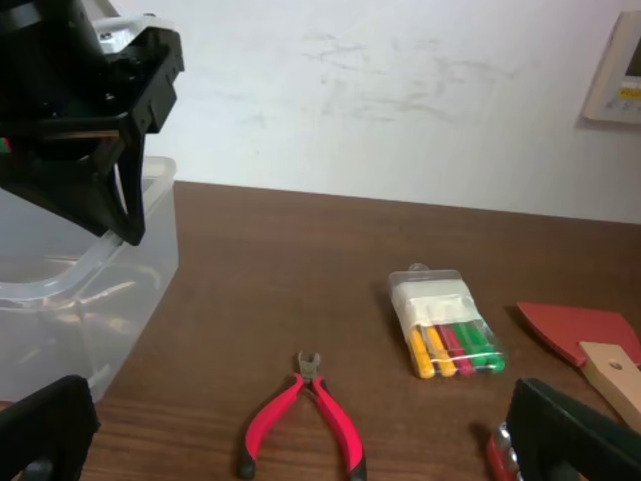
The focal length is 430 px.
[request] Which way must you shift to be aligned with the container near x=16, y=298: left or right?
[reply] Left.
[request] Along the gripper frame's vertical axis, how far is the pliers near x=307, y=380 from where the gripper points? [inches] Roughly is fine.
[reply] Down 6 inches.
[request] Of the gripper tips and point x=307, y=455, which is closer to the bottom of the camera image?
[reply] Point x=307, y=455.
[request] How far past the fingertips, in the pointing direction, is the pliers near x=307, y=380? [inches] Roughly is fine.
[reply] 7 inches.
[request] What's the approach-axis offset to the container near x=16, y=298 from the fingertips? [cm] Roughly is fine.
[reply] 11 centimetres.
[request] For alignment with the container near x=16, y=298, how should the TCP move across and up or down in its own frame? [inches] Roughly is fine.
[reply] Left 6 inches, down 2 inches.
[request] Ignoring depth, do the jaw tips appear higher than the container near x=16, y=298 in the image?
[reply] No.
